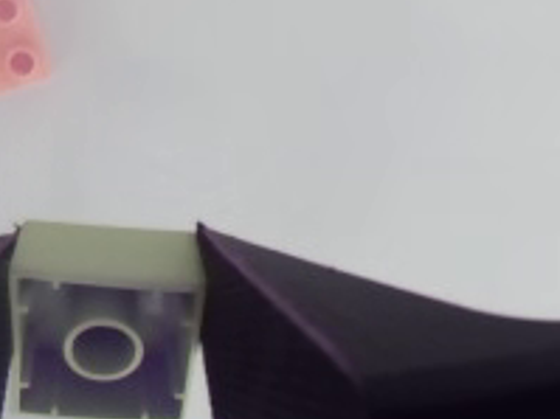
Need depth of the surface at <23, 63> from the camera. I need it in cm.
Somewhere near 17cm.
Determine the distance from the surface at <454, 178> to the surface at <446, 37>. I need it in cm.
approx 5cm
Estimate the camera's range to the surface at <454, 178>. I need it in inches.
10in.
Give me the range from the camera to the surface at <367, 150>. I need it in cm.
Looks like 23cm.
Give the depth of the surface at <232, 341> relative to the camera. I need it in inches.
I'd estimate 3in.
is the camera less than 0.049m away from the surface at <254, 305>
No.
